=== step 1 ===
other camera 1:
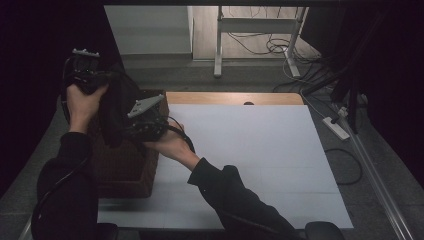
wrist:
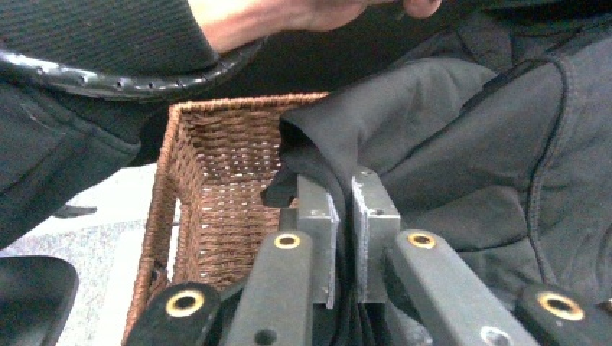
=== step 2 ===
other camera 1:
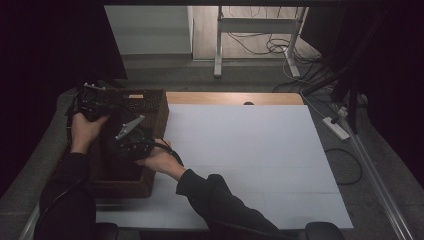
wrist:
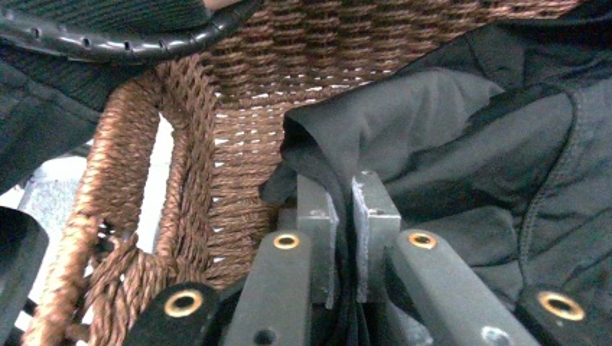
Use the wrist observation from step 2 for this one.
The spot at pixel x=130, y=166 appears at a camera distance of 132 mm.
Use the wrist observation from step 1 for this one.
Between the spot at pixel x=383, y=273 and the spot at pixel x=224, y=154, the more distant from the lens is the spot at pixel x=224, y=154.
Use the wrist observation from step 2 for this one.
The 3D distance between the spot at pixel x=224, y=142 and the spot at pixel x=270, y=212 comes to 78 mm.
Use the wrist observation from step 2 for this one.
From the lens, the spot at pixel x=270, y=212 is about 225 mm away.
